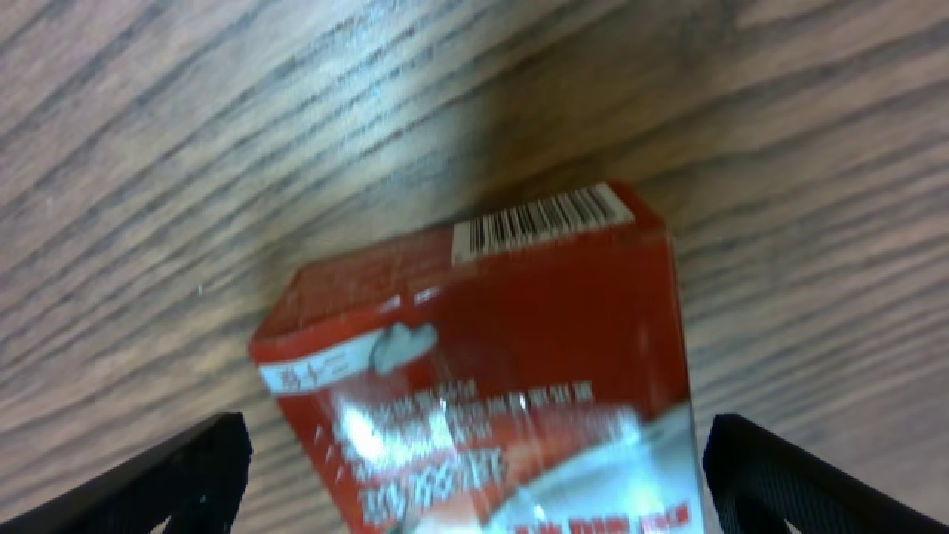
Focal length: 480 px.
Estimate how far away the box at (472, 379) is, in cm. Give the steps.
Real span ≈ 6.9 cm
Opposite edges: (279, 403), (683, 354)
Span in pixels = sqrt((683 - 279)^2 + (403 - 354)^2) = 407 px
Depth = focal length * real span / span in pixels = 480 * 6.9 / 407 = 8.1 cm
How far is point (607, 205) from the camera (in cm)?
8.7
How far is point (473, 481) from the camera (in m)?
0.09
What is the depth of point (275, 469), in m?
0.13
